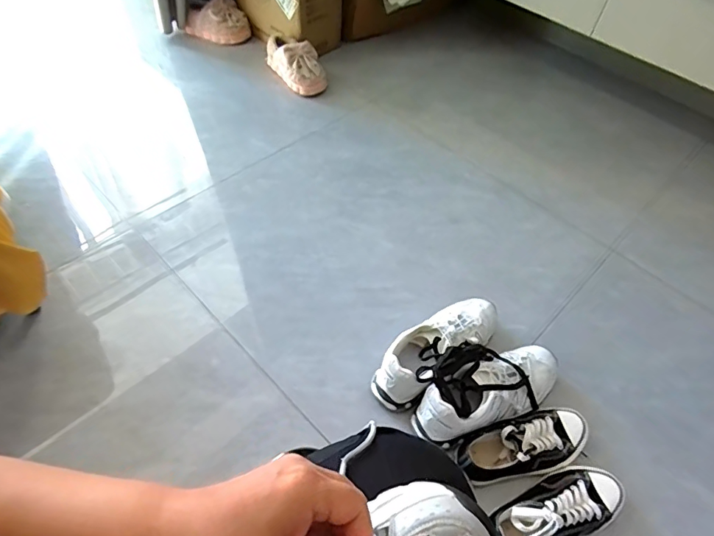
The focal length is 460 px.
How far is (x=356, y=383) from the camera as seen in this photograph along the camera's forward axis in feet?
2.788

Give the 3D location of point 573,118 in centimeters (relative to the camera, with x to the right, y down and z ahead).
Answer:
(68.4, -47.4, 144.2)

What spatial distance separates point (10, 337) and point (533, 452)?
956mm

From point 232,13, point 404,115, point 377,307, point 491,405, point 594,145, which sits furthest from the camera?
point 232,13

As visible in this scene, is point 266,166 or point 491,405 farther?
point 266,166

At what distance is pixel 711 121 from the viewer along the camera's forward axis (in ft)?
4.454

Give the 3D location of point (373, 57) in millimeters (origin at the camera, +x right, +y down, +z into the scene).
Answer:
(60, -758, 1644)

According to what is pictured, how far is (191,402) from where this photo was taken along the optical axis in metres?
0.808

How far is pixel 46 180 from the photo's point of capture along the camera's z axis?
3.970 feet

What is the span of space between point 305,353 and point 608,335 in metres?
0.629

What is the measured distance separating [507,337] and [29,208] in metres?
1.224

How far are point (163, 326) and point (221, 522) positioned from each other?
732 mm

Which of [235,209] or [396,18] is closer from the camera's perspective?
[235,209]

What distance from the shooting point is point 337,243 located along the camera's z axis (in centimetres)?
103.9

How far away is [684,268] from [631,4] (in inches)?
29.25

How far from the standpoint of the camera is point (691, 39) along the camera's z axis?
1226 millimetres

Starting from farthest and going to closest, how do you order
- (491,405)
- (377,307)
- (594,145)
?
1. (594,145)
2. (377,307)
3. (491,405)

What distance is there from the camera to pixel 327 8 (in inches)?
59.12

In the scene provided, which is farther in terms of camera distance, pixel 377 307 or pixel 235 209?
pixel 235 209

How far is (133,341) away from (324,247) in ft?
1.414

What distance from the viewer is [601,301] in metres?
1.008

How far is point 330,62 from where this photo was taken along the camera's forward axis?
61.57 inches

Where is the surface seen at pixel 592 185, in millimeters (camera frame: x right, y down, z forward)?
(634, -222, 1224)
